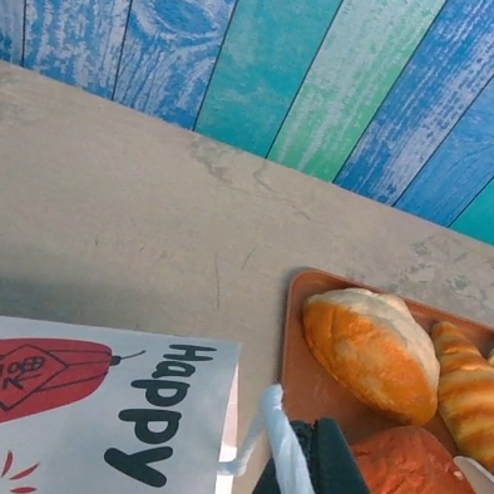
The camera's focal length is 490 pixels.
### Suppose the picture is rotated 270 degrees clockwise. Is the pale bun then in the top or bottom half?
top

### Is the pale bun closer to the image's right edge than to its left edge?
yes

